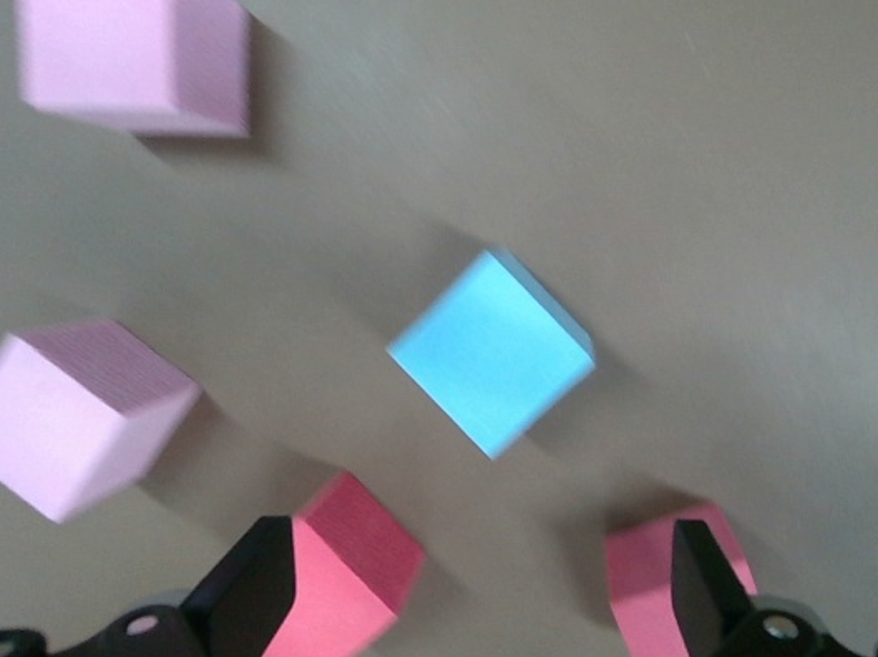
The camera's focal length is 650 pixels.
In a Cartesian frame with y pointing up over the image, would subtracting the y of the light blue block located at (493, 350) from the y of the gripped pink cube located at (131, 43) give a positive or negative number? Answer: positive
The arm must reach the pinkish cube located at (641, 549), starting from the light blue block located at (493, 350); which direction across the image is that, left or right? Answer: right
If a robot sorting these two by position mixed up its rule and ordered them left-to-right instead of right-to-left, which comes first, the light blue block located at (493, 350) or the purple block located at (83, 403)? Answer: the purple block
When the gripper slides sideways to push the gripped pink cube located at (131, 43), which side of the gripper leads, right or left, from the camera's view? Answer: left
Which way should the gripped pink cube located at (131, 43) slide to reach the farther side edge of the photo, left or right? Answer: right
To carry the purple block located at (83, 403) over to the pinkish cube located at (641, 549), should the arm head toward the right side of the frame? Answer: yes
